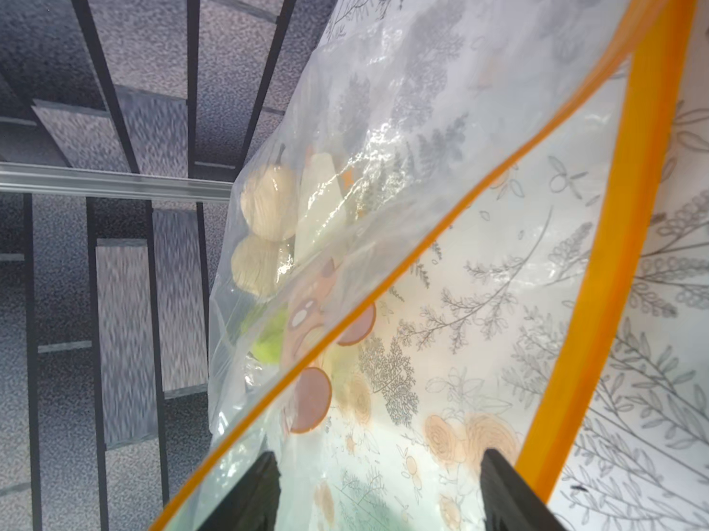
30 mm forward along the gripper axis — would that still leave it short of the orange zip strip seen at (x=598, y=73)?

Yes.

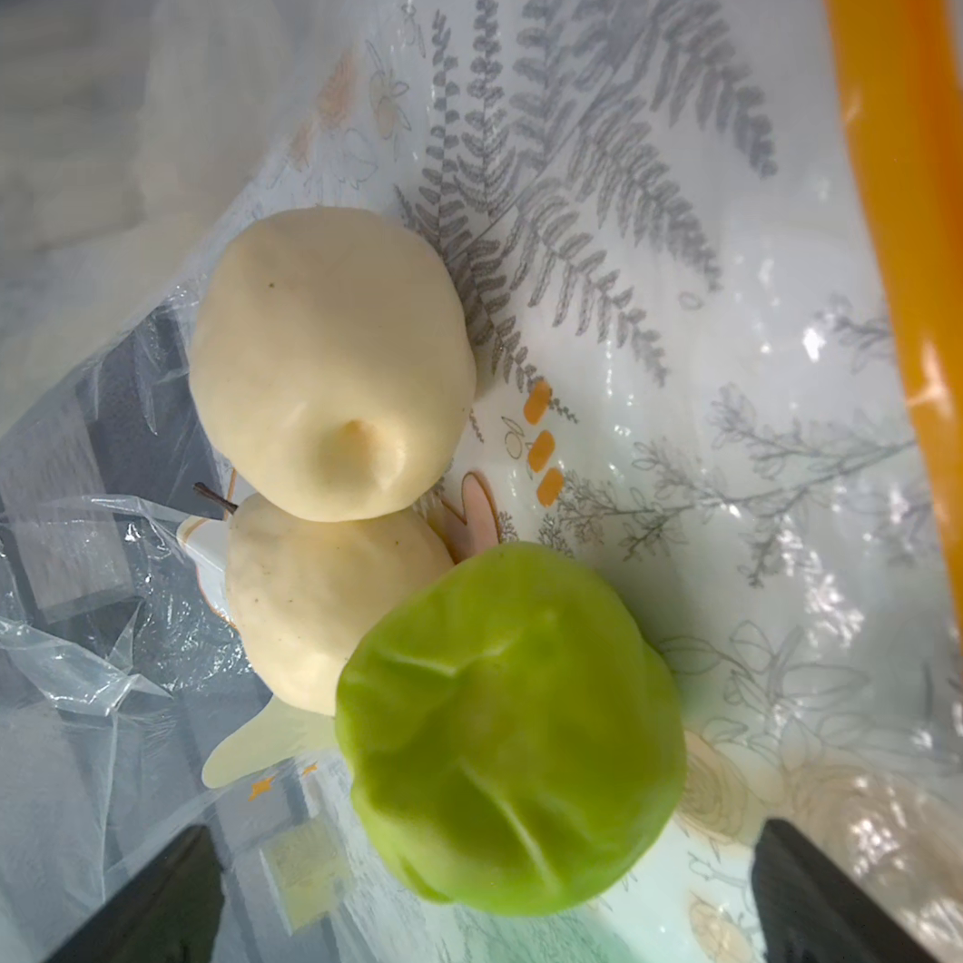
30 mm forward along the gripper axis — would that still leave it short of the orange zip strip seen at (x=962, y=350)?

No.

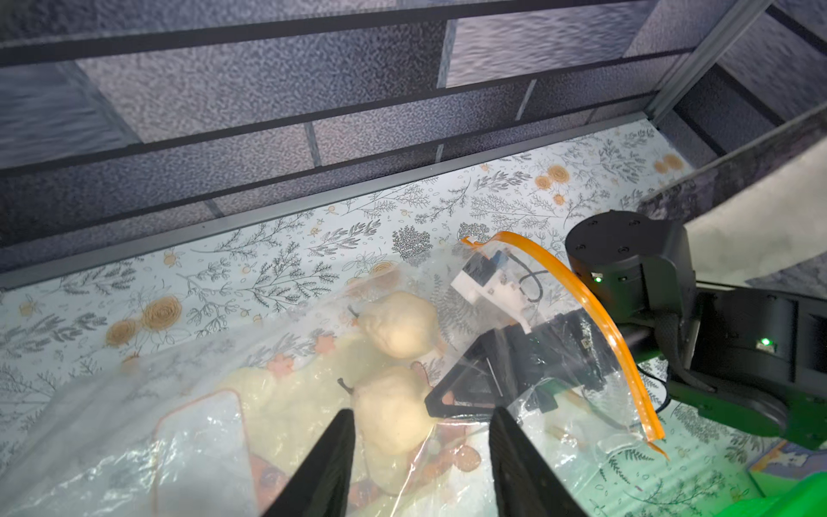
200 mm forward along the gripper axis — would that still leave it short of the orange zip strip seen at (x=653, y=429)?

No.

